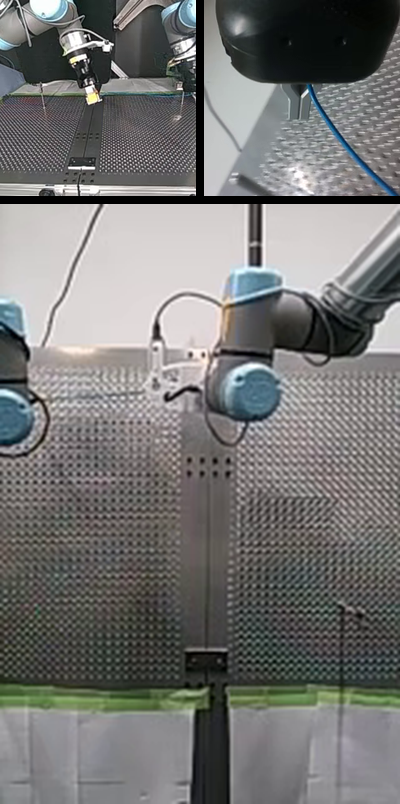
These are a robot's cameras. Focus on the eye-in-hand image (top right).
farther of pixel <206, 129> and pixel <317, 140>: pixel <206, 129>
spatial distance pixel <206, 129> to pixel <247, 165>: 120 millimetres
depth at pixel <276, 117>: 428 millimetres
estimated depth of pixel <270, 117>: 430 millimetres
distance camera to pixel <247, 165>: 392 millimetres
